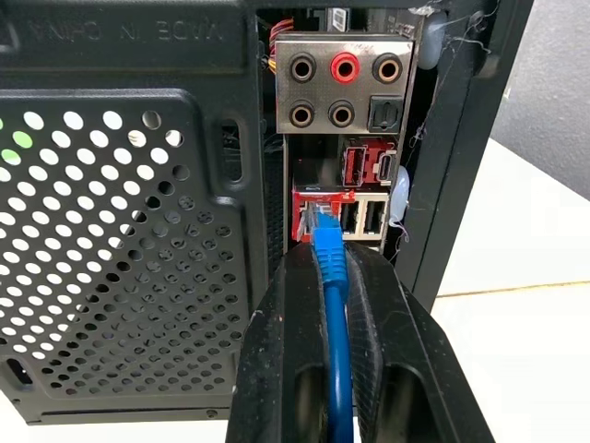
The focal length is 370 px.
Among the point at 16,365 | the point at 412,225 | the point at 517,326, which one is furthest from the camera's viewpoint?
the point at 517,326

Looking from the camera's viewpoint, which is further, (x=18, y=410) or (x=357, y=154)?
(x=18, y=410)

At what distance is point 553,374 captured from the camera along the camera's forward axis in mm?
220

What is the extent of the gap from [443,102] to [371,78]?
26mm

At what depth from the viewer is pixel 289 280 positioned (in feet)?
0.25

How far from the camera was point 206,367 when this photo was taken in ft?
0.56

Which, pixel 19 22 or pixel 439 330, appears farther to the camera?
pixel 19 22

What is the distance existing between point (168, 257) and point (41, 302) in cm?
5.6

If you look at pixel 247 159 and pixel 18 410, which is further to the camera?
pixel 18 410

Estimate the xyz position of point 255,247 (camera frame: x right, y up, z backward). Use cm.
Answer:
(-1.2, -1.0, -13.0)

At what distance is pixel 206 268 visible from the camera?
132 millimetres

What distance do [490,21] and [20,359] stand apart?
0.21 m

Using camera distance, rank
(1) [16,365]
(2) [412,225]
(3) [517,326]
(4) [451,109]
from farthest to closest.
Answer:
(3) [517,326]
(1) [16,365]
(2) [412,225]
(4) [451,109]

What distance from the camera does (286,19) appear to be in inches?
4.28

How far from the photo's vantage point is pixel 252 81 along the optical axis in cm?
9.9

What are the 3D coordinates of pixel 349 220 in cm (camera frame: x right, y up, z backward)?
(2.1, 0.0, -13.1)

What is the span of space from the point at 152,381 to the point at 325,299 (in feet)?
0.43

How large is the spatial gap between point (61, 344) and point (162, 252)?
0.237ft

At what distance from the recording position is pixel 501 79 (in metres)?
0.11

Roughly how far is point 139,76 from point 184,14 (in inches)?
0.80

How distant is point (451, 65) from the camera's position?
0.10 metres

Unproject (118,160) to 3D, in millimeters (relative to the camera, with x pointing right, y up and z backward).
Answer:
(-51, 18, -107)

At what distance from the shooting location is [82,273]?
0.13 metres
